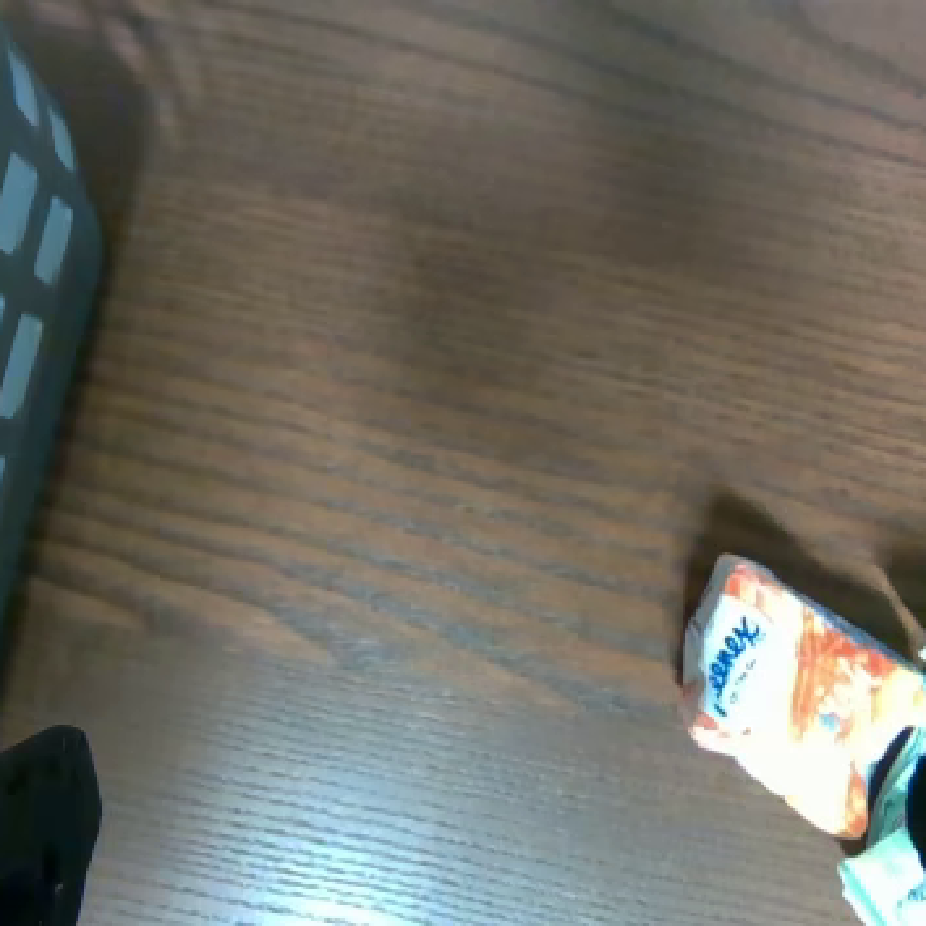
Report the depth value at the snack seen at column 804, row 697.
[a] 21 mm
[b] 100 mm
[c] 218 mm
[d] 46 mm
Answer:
c
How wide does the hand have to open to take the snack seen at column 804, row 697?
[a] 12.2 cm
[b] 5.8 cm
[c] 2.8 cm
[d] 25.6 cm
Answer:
b
